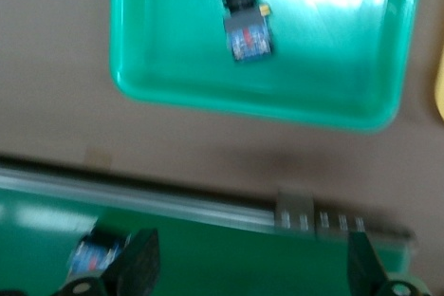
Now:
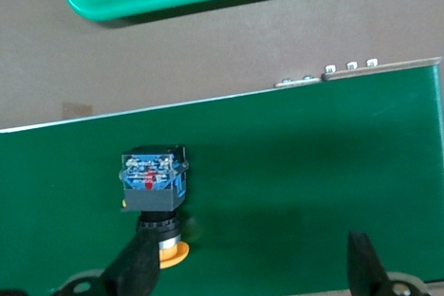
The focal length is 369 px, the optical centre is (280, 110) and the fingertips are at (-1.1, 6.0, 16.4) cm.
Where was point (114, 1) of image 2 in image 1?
[153, 83]
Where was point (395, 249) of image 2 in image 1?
out of view
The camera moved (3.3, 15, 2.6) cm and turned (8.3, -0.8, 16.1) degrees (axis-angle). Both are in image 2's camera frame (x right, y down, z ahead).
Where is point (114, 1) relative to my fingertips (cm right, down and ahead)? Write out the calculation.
In image 1: (153, 83)
Lens distortion: small
Without the rotation = (153, 83) rotated by (-8.3, 0.8, -16.1) degrees = (163, 172)
Disparity in y = 172 - 1 = 171 px
Pixels from centre = 172 - 110 = 62 px
Depth = (focal length * move down - pixels from centre * move ahead) / disparity = (369 * 15 - 62 * 2.6) / 171 = (5535 - 161.2) / 171 = 5373.8 / 171 = 31.4 cm
Right of the camera ~ -14.3 cm
Down from the camera ~ -9.4 cm
Offset = (right, down, depth) - fingertips = (-14.3, -9.4, 31.4) - (-1.1, 6.0, 16.4) = (-13.2, -15.4, 15.0) cm
Would the fingertips close on that exact spot? no
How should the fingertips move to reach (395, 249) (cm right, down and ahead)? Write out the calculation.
In image 1: out of view, so can't triangulate
Estimated depth ~ 25.5 cm
Right of the camera = (x - centre x) * depth / focal length = (395 - 280) * 25.5 / 369 = 7.9 cm
Down from the camera = (y - centre y) * depth / focal length = (249 - 110) * 25.5 / 369 = 9.6 cm
Offset = (right, down, depth) - fingertips = (7.9, 9.6, 25.5) - (-1.1, 6.0, 16.4) = (9.0, 3.6, 9.1) cm
Would the fingertips close on that exact spot? no
